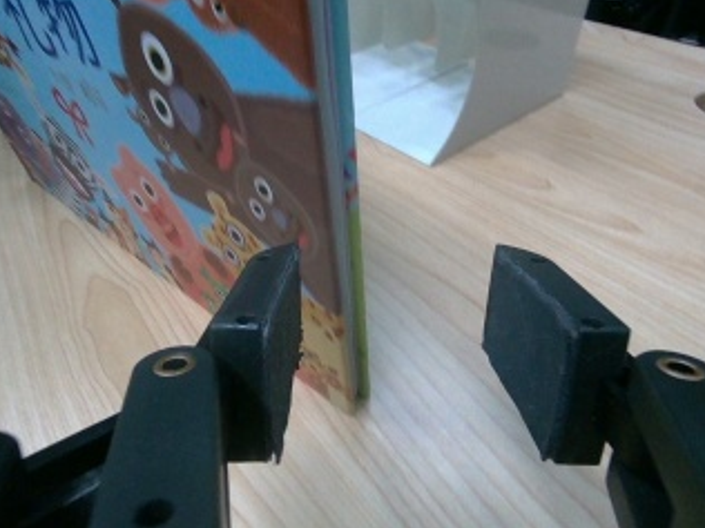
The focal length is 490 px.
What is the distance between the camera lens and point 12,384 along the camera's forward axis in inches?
7.53

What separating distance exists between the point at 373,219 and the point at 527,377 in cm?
17.6

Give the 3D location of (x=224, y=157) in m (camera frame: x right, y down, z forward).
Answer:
(-0.032, -0.027, 0.121)

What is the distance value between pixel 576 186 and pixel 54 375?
26.8 centimetres

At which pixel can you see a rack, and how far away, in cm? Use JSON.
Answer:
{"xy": [476, 63], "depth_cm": 26.2}

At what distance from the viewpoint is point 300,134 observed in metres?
0.09

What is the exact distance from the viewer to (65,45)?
0.17 m

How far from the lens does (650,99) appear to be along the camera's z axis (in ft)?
1.10

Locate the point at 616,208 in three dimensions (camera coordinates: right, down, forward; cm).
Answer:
(13.6, -2.9, 25.0)

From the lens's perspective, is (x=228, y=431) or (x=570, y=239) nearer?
(x=228, y=431)

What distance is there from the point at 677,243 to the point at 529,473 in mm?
142

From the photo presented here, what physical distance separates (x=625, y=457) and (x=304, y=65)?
77mm

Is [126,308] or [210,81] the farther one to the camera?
[126,308]

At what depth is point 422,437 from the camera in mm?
167

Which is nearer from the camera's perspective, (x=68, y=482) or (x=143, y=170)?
(x=68, y=482)

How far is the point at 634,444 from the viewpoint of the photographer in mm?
67

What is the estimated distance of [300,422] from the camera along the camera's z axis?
0.572 ft

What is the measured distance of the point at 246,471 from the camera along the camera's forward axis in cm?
16.3
